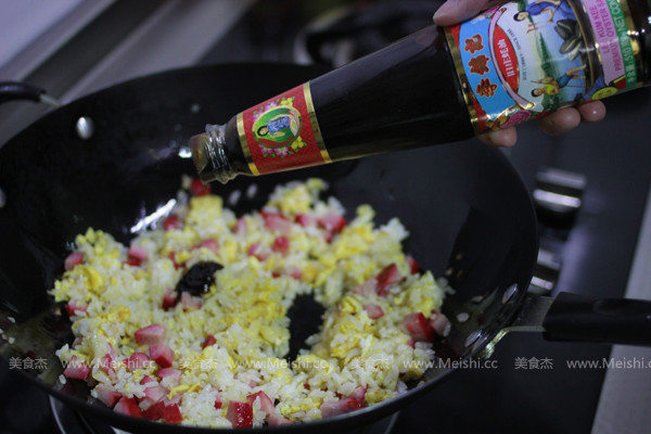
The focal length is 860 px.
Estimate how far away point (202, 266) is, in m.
0.506
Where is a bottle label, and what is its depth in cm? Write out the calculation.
Pixel: (282, 133)
Opposite edges: (244, 154), (315, 115)
Span in the image = sqrt((315 - 244)^2 + (154 - 115)^2) = 81 px
Real span ≈ 4.0 cm
Depth = focal length * real span / span in the image = 860 * 4.0 / 81 = 42.5 cm
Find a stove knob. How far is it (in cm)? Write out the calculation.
Pixel: (558, 195)
Opposite edges: (554, 226), (561, 170)
Span in the image = sqrt((561 - 554)^2 + (226 - 170)^2) = 56 px
Real span ≈ 3.6 cm
Depth = focal length * real span / span in the image = 860 * 3.6 / 56 = 55.3 cm
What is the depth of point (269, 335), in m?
0.478
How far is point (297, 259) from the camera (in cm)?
53.1
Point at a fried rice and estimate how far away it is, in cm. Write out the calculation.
Pixel: (250, 313)
Opposite edges: (71, 319), (442, 300)
Span in the image = sqrt((442 - 71)^2 + (319 - 300)^2) = 371 px
Real span ≈ 20.9 cm
Depth = focal length * real span / span in the image = 860 * 20.9 / 371 = 48.4 cm
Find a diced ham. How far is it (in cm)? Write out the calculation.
Pixel: (269, 409)
Opposite edges: (253, 394), (290, 424)
Span in the image = sqrt((290 - 253)^2 + (424 - 394)^2) = 48 px
Real span ≈ 2.4 cm
Depth = focal length * real span / span in the image = 860 * 2.4 / 48 = 43.0 cm
